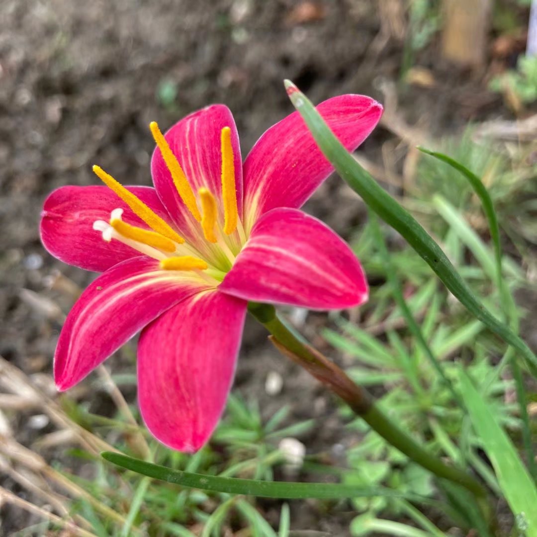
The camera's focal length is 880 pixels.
From this photo, how wide is the flower stem at x=356, y=397? Give it in millimeters. Digits only.
4
need width of the pink petal at x=189, y=368
Give it in millimeters. Digits only.
15
Depth to the pink petal at x=189, y=368, please. Give it in millimeters. Digits only.
133
How far off is the green leaf tip at x=251, y=483 from whoever took this picture? Give it in millimeters. Digits only.
138
